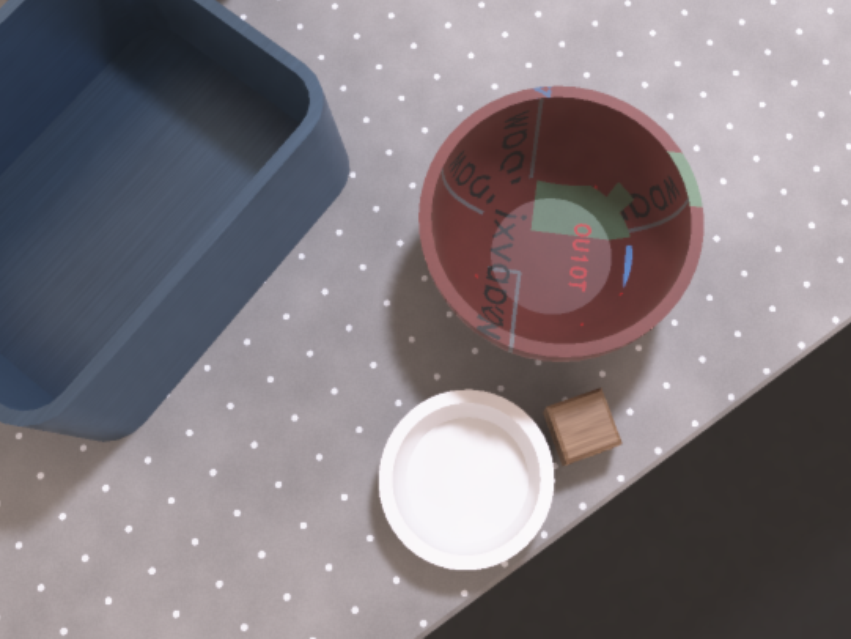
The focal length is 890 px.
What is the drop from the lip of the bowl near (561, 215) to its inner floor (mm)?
50 millimetres
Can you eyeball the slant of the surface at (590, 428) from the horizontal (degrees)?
0 deg
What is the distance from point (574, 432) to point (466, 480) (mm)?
47 millimetres
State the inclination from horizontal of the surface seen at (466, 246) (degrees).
52 deg
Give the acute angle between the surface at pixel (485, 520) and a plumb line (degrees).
90 deg
